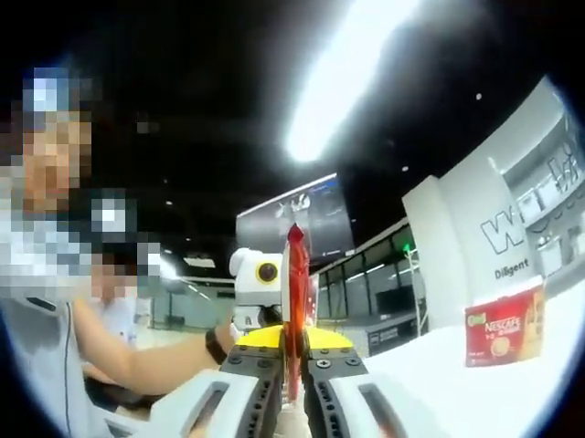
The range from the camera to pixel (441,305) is 1.8 metres.
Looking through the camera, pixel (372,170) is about 2.3 metres away.
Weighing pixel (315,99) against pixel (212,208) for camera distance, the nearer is pixel (315,99).
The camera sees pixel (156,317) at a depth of 4.1 metres.
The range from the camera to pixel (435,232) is 2.1 metres.
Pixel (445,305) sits 1.8 metres from the camera.
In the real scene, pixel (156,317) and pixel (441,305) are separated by 6.3 metres, point to point.
